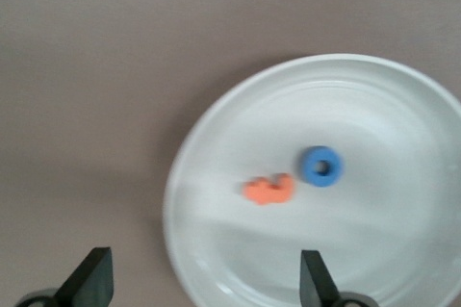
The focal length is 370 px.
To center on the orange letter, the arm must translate right.
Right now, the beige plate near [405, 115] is 14.7cm from the gripper tips.
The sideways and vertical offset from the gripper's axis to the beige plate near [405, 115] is 11.6cm right and 5.9cm up.
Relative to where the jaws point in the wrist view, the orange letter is 1.0cm up.
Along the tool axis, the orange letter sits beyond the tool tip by 7.4cm.
